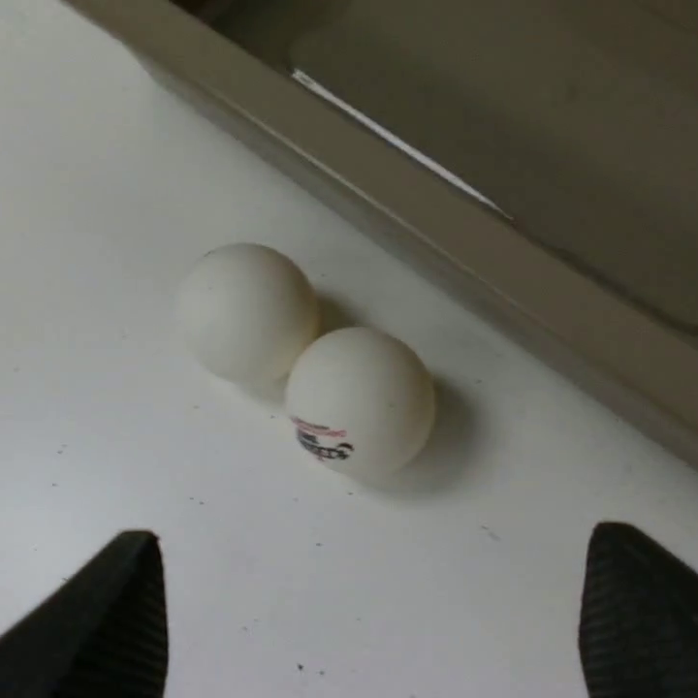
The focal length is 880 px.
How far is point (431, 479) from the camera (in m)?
0.252
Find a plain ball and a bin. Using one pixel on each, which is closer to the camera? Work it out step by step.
Plain ball: at (246, 311), depth ≈ 23.7 cm
Bin: at (527, 311), depth ≈ 17.3 cm
Comparison: 17.3 < 23.7
Answer: bin
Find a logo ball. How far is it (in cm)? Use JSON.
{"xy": [360, 402], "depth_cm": 22.3}
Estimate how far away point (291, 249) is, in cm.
28.7
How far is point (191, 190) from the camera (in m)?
0.298
